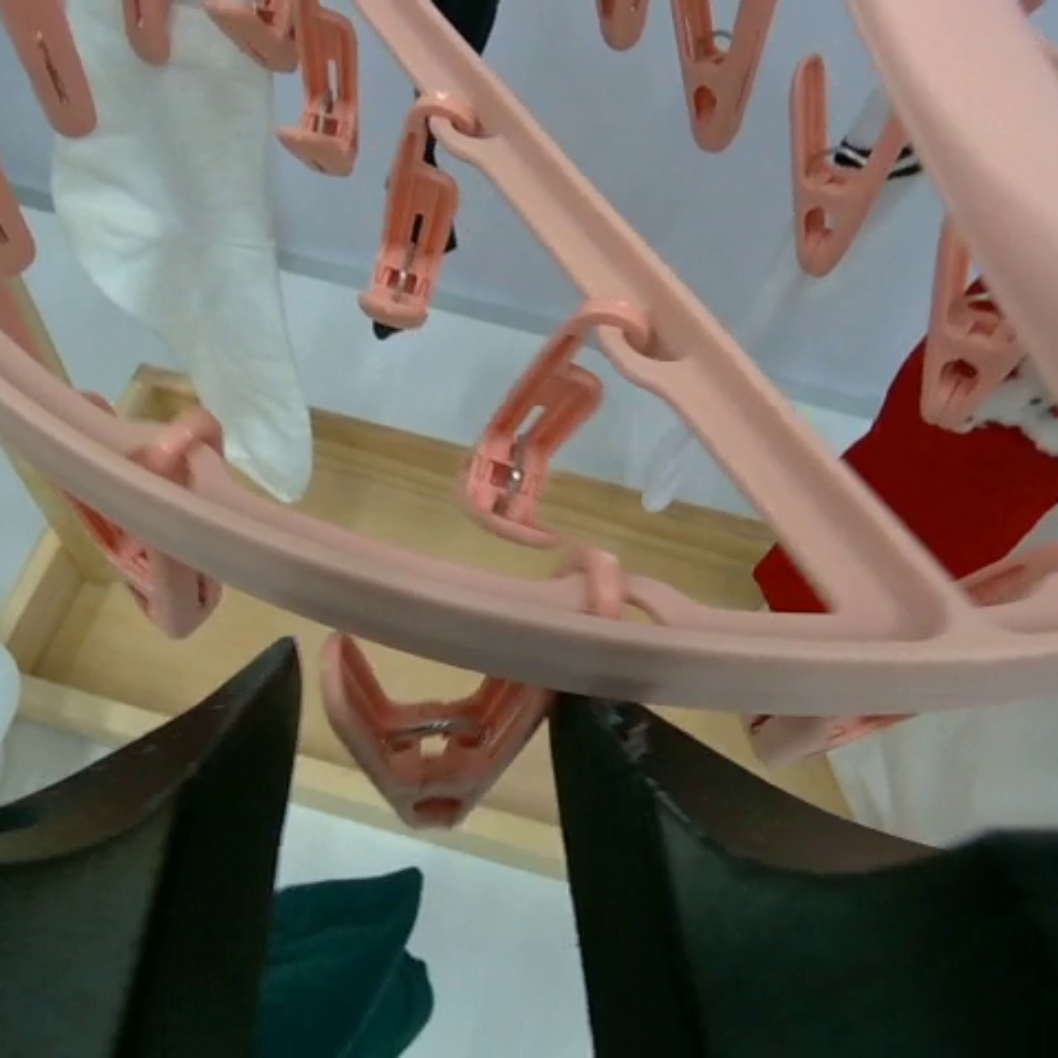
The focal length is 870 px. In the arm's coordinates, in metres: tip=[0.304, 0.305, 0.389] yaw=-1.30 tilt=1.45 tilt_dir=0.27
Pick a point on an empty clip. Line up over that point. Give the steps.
Empty clip: pixel (433, 752)
Where the gripper would land: (397, 947)
Offset right in the picture ≈ 0.003 m
Offset up in the picture ≈ -0.019 m (measured in the arm's xy plane; from this camera angle, the point appears above the landing spot)
Picture right, in the arm's axes = (cos(yaw), sin(yaw)) = (cos(-1.30), sin(-1.30)) = (0.267, -0.964)
Picture up, in the arm's axes = (-sin(yaw), cos(yaw)) = (0.964, 0.267)
Move = offset right * picture right + offset up * picture up = 0.003 * (0.267, -0.964) + (-0.019) * (0.964, 0.267) = (-0.018, -0.008) m
New position = tip + move = (0.304, 0.305) + (-0.018, -0.008) = (0.286, 0.297) m
Distance to move = sqrt((-0.018)^2 + (-0.008)^2) = 0.01970 m
Lined up before moving (within 0.02 m)? 0.01970 < 0.02, so yes
